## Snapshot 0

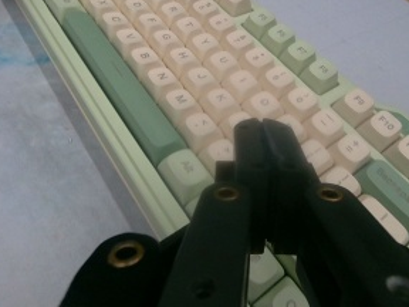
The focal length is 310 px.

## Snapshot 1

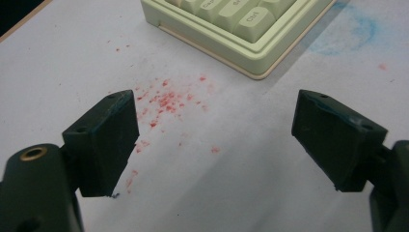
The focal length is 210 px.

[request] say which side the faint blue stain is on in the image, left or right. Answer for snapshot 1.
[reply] right
